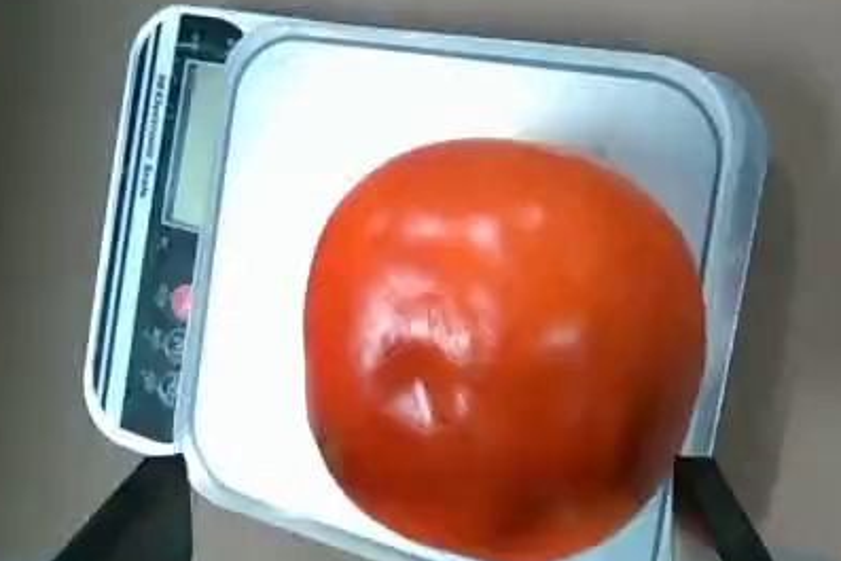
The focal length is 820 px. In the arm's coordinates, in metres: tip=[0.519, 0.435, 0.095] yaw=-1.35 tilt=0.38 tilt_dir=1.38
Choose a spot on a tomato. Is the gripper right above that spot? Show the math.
Tomato: at (505, 305)
Spot straight below the gripper: (436, 464)
Offset right in the picture ≈ 0.016 m
Offset up in the picture ≈ 0.031 m
Picture right, in the arm's axes = (cos(yaw), sin(yaw)) = (cos(-1.35), sin(-1.35)) = (0.219, -0.976)
Picture up, in the arm's axes = (-sin(yaw), cos(yaw)) = (0.976, 0.219)
Move = offset right × picture right + offset up × picture up = 0.016 × (0.219, -0.976) + 0.031 × (0.976, 0.219) = (0.034, -0.009) m
Target = tip + move = (0.519, 0.435) + (0.034, -0.009) = (0.553, 0.426) m
Length of the move = √(0.034² + (-0.009)²) = 0.035 m
Lined up (within 0.02 m)? 0.035 ≥ 0.02, so no
